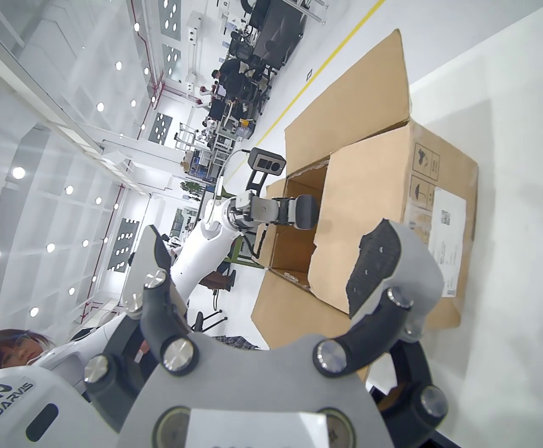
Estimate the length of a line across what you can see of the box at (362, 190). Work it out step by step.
True size ≈ 39.4 cm
Opposite edges: (276, 182), (475, 202)
Size in the image = √((475 - 276)² + (202 - 182)²) = 200 px
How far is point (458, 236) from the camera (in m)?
0.249
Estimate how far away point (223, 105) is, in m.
4.642
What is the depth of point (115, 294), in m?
6.005
